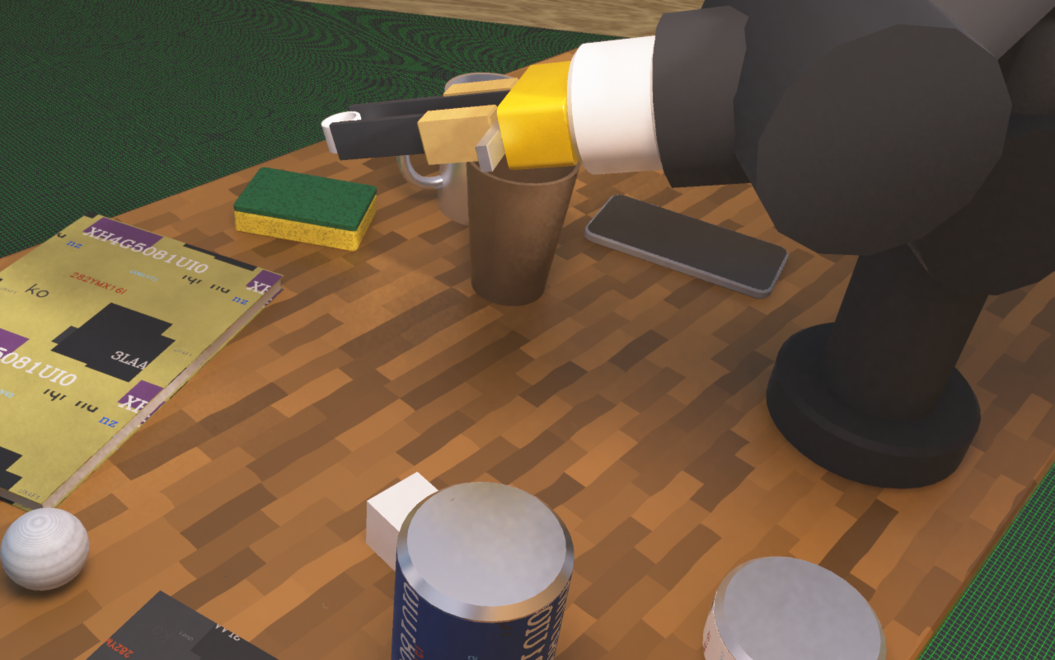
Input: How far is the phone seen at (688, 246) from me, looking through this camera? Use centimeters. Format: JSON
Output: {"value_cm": 82.0}
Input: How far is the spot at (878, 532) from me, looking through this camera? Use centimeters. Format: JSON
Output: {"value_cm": 60.9}
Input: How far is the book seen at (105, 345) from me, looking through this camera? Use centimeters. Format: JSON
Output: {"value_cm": 64.6}
